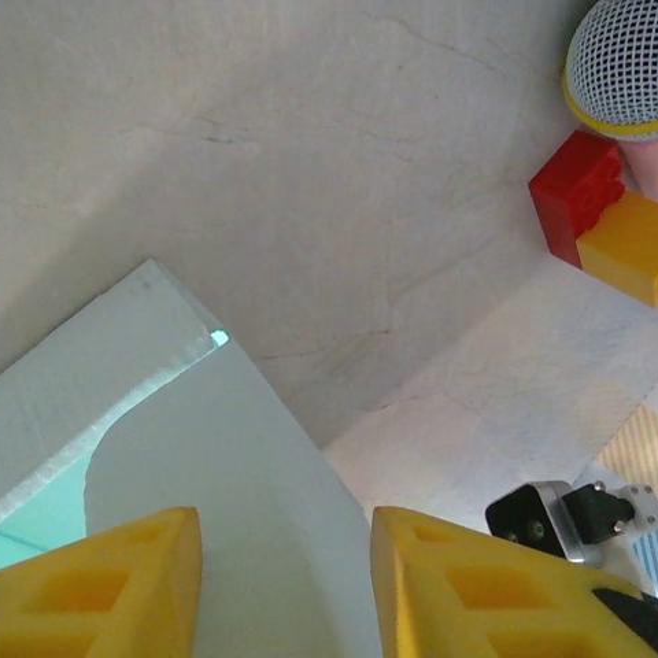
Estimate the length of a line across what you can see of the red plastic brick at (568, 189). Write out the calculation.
True span ≈ 3.5 cm
Edge pixels: (538, 172), (603, 210)
Apparent span = sqrt((603 - 538)^2 + (210 - 172)^2) = 75 px
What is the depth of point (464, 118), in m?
0.193
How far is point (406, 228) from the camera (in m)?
0.210
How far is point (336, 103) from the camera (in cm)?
16.2
